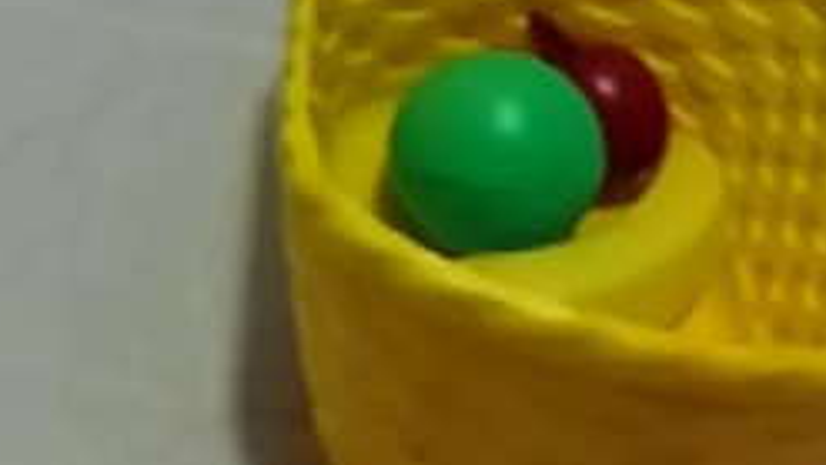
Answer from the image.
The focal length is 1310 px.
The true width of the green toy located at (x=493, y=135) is 6 cm.
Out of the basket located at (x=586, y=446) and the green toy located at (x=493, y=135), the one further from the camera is the green toy.
